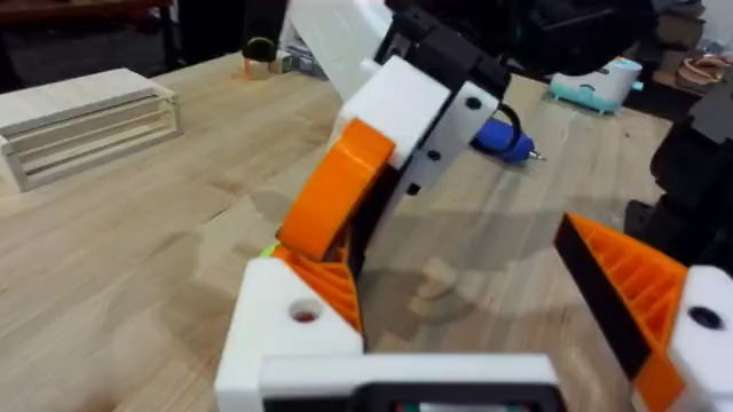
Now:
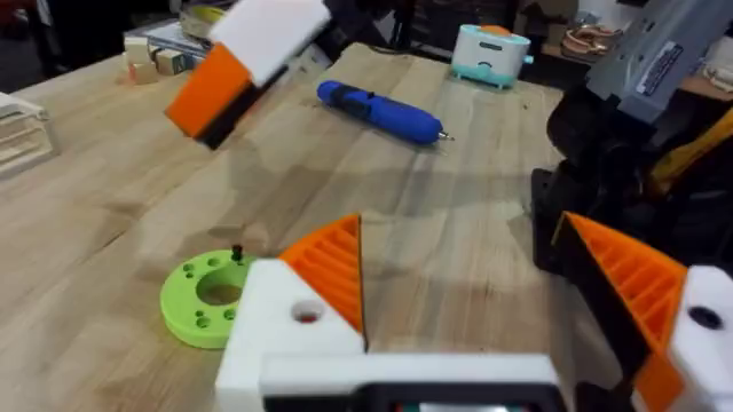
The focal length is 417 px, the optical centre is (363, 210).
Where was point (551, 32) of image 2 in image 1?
[666, 59]
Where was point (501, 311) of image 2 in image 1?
[576, 340]
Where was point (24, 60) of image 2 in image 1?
[152, 51]
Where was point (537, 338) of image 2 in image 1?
[613, 374]
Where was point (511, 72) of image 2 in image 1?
[615, 98]
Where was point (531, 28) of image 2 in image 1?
[644, 53]
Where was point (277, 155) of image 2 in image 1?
hidden
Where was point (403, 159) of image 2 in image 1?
[489, 175]
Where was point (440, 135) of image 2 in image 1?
[531, 154]
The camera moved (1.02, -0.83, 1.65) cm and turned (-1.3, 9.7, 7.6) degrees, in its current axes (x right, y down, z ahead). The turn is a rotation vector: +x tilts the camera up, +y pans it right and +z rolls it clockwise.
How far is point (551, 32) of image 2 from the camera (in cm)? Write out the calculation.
In image 1: (666, 59)
Lens distortion: small
With the camera's turn undone = (666, 59) rotated by (1.3, -9.7, -7.6) degrees = (551, 32)
Parallax in x = 551 - 551 = 0 px, too small to triangulate
Depth by eye ≈ 148.5 cm
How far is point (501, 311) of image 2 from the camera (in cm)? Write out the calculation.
In image 1: (576, 340)
Lens distortion: small
With the camera's turn undone = (576, 340) rotated by (1.3, -9.7, -7.6) degrees = (506, 298)
Parallax in y = 298 - 311 = -13 px
Pixels from centre = 298 - 210 = 88 px
Depth = (focal length × move down - pixels from centre × move ahead) / parallax = (417 × (-0.83) - 88 × 1.65) / (-13) = (-346.11 - 145.2) / (-13) = -491.31 / (-13) = 37.8 cm
